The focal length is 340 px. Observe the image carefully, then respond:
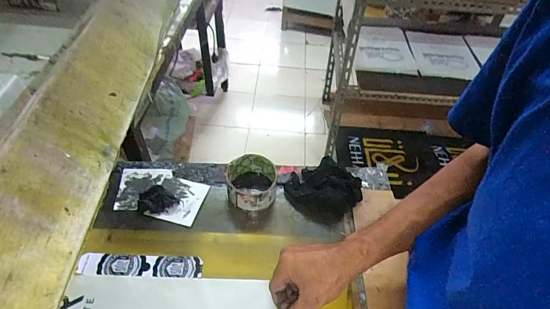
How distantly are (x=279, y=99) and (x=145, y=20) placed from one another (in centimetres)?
182.4

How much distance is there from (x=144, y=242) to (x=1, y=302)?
46.8 centimetres

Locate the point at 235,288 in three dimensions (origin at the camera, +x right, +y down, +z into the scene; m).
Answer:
(-0.053, 0.181, 0.462)

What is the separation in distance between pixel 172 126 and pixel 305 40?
1219 millimetres

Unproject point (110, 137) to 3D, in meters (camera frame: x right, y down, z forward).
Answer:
(-0.073, -0.008, 0.151)

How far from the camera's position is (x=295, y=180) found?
575mm

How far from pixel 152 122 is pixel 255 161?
2.743 feet

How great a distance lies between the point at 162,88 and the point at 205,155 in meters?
0.407

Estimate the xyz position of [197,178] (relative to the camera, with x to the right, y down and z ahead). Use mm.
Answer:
(-131, 41, 579)

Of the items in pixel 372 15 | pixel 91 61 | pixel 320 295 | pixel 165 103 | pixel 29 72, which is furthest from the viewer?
pixel 372 15

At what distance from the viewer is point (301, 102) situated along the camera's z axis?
6.727 ft

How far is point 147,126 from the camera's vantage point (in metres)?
1.242

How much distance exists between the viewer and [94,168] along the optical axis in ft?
0.454

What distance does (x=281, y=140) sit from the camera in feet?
5.921

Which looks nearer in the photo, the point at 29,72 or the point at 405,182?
the point at 29,72

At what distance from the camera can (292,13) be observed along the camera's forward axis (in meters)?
2.205

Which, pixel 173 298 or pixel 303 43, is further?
pixel 303 43

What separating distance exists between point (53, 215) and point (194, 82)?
1.481 meters

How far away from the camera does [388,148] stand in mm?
1694

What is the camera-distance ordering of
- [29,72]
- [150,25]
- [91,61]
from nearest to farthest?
[91,61] → [150,25] → [29,72]

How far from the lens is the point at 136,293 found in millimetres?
452

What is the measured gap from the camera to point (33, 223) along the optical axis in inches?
4.43

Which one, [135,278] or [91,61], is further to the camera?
[135,278]
